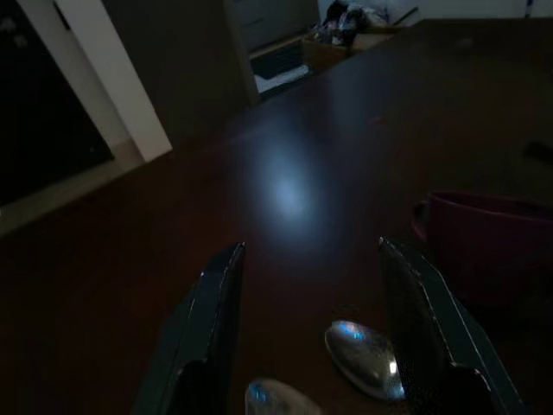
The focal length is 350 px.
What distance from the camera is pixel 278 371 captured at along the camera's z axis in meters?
0.24

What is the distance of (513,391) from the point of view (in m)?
0.06

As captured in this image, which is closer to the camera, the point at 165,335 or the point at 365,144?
the point at 165,335

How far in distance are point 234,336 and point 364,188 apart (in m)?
0.31

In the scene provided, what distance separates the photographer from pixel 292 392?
223 millimetres

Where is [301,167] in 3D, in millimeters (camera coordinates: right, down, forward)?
(27, -50, 443)

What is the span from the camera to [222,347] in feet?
0.25

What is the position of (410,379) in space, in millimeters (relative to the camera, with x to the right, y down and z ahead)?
(31, 41, 83)

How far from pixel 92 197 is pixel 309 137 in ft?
1.09

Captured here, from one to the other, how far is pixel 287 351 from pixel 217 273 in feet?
0.60

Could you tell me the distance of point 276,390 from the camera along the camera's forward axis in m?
0.22

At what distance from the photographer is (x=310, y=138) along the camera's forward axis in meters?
0.50

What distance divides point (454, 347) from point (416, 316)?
12 millimetres

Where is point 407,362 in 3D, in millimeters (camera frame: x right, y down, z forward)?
(31, 38, 85)

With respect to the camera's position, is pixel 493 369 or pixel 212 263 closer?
pixel 493 369

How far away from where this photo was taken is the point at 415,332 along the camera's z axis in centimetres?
8.1

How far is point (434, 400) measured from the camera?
71mm

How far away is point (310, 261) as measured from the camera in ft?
1.02

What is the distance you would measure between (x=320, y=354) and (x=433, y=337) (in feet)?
0.61

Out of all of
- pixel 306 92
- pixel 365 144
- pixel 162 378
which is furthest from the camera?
pixel 306 92

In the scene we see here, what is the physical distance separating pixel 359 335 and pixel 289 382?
56 millimetres

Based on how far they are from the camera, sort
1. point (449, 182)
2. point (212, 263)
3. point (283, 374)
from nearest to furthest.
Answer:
point (212, 263)
point (283, 374)
point (449, 182)

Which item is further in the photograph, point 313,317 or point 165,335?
point 313,317
